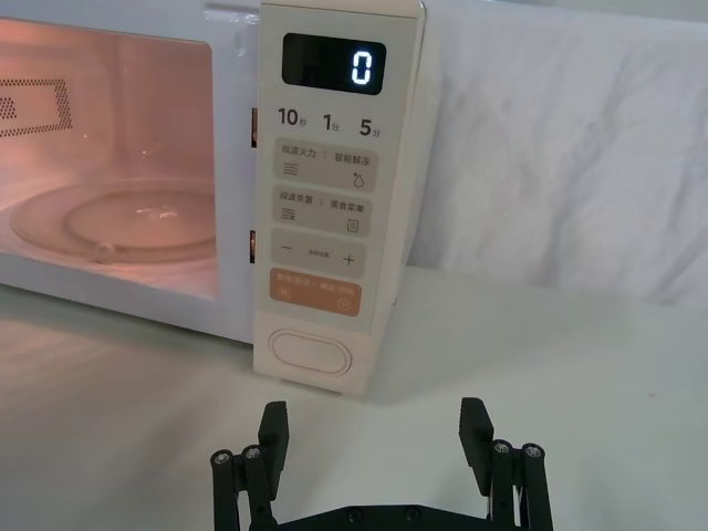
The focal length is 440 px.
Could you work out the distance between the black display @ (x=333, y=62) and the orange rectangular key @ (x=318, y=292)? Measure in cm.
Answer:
13.0 centimeters
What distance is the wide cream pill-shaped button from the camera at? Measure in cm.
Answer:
29.2 centimeters
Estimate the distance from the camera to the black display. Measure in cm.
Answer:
21.6 centimeters
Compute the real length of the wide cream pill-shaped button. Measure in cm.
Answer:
5.8 centimeters
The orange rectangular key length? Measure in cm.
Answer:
5.9 centimeters
